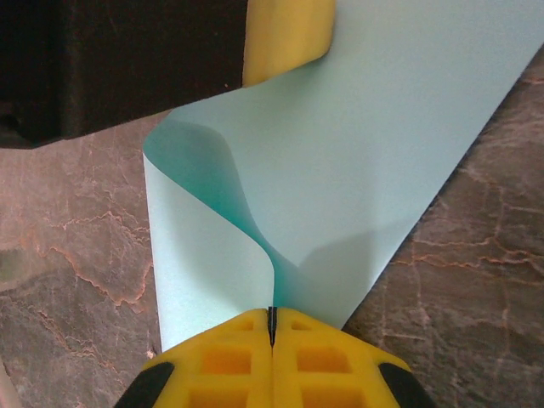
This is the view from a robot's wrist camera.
the paper @ x=357, y=188 to the spot at x=190, y=291 dist: 7cm
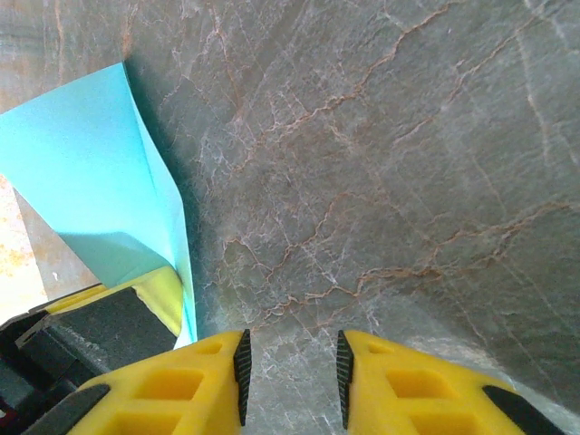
the spot at x=125, y=189 to the spot at x=26, y=370 dist: 10cm
